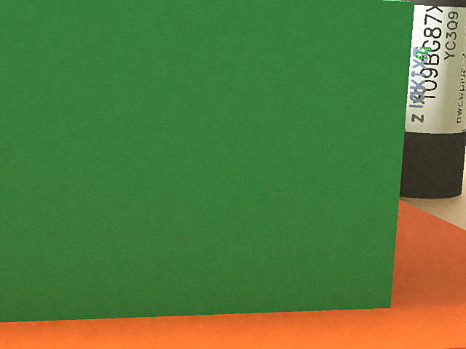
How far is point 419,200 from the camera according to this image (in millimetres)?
642

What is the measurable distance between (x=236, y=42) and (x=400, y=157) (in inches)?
3.13

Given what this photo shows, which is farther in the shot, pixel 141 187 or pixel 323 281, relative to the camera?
pixel 323 281

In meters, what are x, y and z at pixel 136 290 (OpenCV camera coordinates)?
(-0.036, 0.043, 0.391)

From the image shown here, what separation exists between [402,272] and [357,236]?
2.83 inches

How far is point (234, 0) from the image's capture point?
1.248 ft

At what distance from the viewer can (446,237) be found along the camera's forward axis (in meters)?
0.55

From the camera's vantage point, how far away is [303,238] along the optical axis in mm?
405

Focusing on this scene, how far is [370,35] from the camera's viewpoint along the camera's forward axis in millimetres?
396

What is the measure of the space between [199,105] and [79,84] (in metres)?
0.04

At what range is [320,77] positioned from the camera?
394 mm

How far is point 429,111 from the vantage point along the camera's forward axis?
2.074ft

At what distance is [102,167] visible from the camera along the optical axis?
1.244 feet

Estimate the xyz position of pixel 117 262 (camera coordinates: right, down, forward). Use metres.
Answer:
(-0.042, 0.032, 0.387)

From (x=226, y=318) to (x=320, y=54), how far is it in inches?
4.12

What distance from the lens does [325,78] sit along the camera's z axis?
1.296 feet

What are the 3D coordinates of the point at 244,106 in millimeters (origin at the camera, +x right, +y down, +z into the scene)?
(4, -25, 389)

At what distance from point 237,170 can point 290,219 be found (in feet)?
0.09
